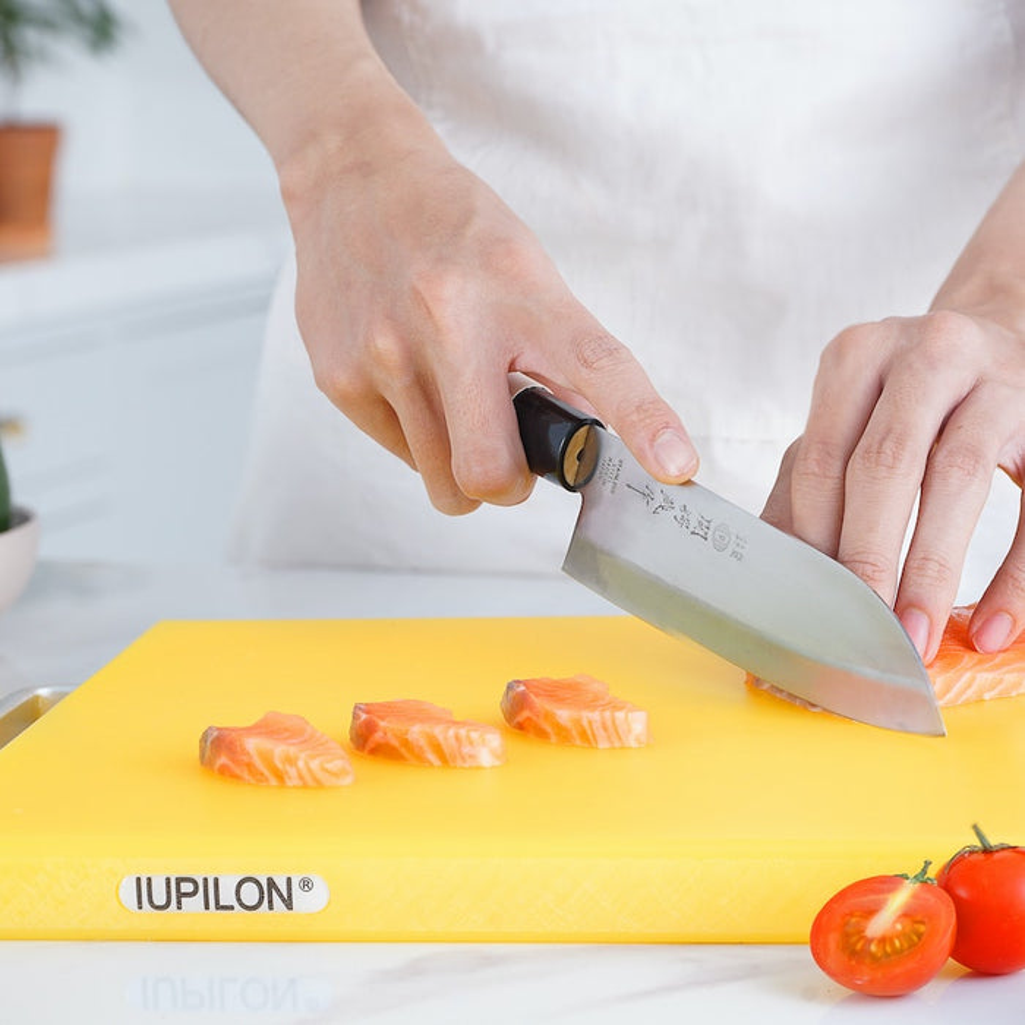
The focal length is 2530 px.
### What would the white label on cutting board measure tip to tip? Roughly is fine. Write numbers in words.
sixty-five millimetres

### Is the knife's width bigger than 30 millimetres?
yes

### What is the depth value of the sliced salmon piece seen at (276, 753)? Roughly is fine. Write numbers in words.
eight hundred fifteen millimetres

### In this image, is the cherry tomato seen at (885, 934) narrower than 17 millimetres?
no

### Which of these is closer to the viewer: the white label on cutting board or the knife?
the white label on cutting board

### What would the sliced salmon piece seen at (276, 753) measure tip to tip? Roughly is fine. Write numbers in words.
fifty millimetres

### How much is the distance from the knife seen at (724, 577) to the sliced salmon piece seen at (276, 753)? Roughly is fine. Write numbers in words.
one hundred seventy-six millimetres

